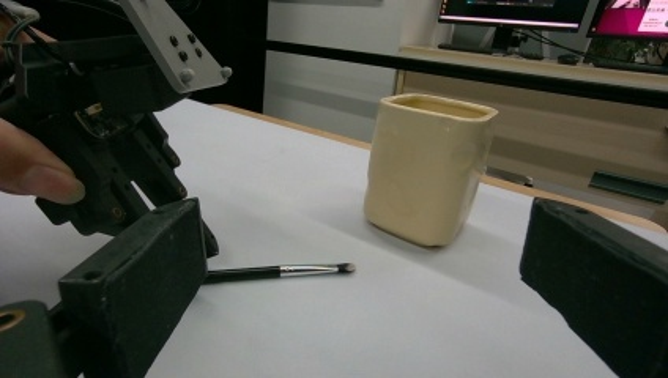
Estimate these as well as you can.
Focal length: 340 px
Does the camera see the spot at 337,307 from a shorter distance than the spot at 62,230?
yes
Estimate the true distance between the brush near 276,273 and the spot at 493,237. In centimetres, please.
I get 20.0 cm.
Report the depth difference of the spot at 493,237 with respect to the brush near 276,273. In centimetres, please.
About 7.8 cm further away.
